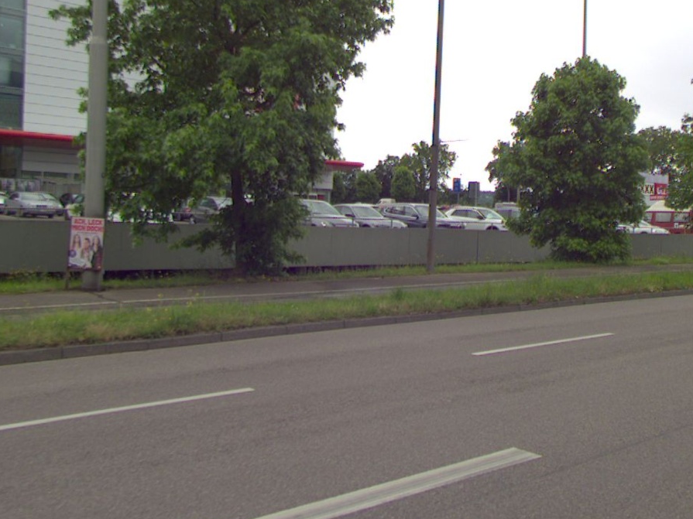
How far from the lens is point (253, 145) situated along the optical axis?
13697 mm

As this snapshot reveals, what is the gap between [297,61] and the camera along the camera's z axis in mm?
14526

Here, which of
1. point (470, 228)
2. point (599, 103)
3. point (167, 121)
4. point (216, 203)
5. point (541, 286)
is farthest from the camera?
point (470, 228)

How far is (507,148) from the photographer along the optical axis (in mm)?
25173

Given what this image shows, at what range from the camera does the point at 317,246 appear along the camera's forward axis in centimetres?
2515

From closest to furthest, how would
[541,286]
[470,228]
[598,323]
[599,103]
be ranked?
1. [598,323]
2. [541,286]
3. [599,103]
4. [470,228]

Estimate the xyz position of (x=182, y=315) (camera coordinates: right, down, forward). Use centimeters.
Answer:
(-210, 69, 1005)

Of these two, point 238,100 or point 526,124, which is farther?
point 526,124

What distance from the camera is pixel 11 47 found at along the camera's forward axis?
225 feet

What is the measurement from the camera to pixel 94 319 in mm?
9471

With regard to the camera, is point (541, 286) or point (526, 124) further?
point (526, 124)

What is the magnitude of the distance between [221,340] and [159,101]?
8152mm

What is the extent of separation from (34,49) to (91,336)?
6825cm

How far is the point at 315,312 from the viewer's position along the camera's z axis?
1130 centimetres

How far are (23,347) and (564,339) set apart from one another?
21.4ft

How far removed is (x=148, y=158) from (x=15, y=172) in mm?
61854

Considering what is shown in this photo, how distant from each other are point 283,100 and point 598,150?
13.6 m

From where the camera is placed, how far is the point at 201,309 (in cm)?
1072

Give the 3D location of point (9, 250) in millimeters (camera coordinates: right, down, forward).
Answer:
(-8220, -236, 19258)

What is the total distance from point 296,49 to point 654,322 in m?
8.10

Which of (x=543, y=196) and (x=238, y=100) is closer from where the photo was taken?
(x=238, y=100)

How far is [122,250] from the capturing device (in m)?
21.0

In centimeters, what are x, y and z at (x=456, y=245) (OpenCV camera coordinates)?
(423, -53, 2934)
